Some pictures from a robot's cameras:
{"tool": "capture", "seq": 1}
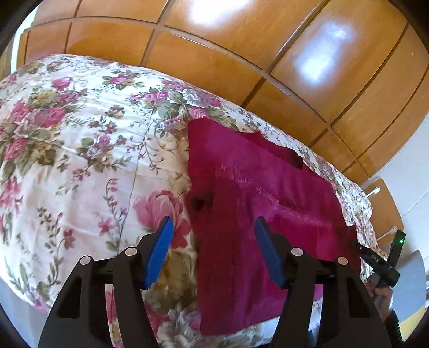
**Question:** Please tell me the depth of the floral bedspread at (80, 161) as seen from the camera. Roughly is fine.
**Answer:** Depth: 154 millimeters.

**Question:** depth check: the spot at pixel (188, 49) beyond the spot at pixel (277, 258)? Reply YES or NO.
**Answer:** YES

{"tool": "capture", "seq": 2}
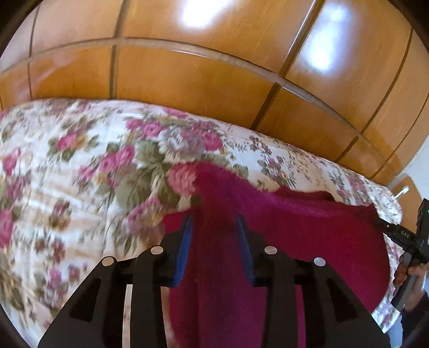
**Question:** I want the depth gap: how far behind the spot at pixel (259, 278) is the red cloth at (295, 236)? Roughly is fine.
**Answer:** 116 millimeters.

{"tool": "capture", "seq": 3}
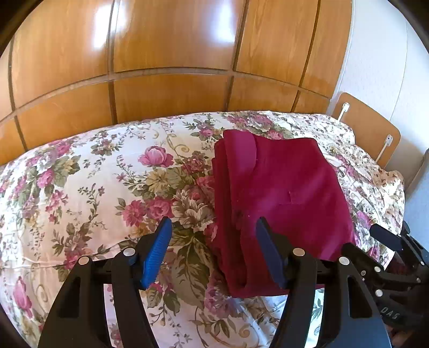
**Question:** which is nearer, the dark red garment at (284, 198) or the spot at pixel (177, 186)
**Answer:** The dark red garment at (284, 198), it seems.

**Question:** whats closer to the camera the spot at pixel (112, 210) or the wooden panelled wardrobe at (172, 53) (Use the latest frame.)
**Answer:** Pretty sure it's the spot at pixel (112, 210).

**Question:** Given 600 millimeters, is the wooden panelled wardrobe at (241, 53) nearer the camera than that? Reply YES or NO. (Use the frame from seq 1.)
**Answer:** YES

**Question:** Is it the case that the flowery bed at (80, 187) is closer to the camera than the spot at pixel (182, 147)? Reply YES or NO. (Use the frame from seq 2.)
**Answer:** YES

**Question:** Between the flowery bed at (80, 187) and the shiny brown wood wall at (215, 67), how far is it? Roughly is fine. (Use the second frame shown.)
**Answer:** I get 341 millimeters.

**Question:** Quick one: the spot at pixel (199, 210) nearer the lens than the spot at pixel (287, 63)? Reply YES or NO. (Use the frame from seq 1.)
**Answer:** YES

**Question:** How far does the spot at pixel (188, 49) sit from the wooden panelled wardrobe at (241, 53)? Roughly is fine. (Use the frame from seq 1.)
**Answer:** They're about 167 millimeters apart.

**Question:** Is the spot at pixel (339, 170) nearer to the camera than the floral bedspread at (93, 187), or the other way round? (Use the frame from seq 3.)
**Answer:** It looks like the floral bedspread at (93, 187) is nearer.

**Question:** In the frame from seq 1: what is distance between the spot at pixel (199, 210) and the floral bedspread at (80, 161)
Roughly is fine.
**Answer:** approx 161 millimeters

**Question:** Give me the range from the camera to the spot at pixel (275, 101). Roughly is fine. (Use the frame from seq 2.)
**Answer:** It's about 365 millimeters away.

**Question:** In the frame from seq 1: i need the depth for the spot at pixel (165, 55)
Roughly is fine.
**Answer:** Around 407 millimeters.

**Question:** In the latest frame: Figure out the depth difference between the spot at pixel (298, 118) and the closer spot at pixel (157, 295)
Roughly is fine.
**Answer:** Estimated 502 millimeters.

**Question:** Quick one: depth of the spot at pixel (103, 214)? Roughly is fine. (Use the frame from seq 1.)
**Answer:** About 138 millimeters from the camera.

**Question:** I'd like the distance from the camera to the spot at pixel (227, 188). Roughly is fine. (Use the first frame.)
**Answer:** About 169 millimeters.

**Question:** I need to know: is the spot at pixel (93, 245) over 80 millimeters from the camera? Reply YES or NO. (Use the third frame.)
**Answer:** YES

